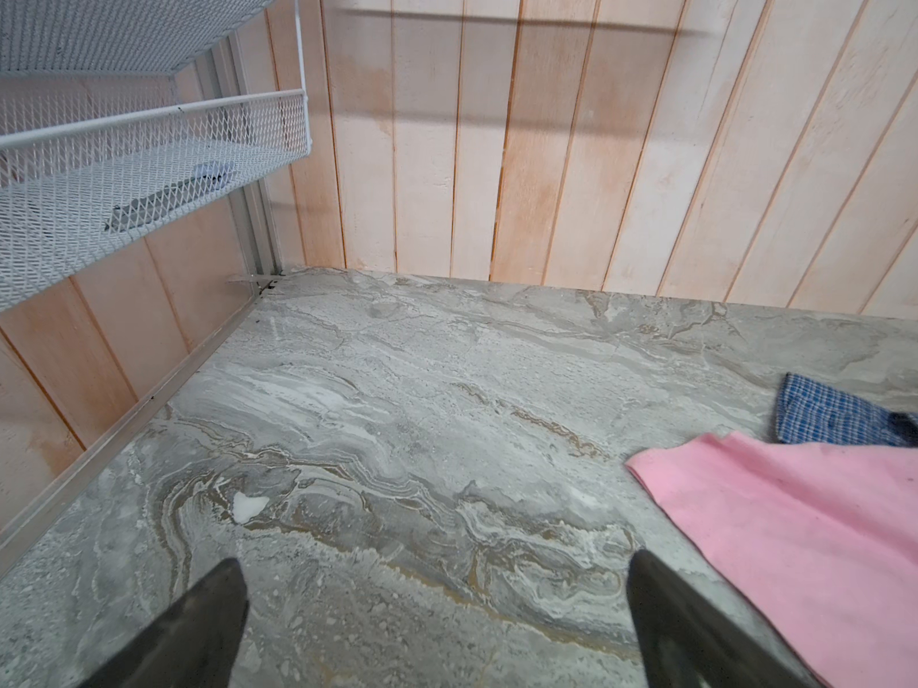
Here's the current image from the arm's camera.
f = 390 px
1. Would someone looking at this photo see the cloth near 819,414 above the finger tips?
Yes.
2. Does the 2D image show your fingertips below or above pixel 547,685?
The fingertips appear above pixel 547,685 in the 2D image.
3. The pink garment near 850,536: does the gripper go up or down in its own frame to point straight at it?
Shift down.
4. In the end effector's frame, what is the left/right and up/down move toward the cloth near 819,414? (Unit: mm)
Go 286 mm right and 78 mm down.
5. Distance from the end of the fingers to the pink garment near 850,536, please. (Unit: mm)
approx 249 mm
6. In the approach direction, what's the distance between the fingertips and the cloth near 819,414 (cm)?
Roughly 17.0 cm ahead of the tips.
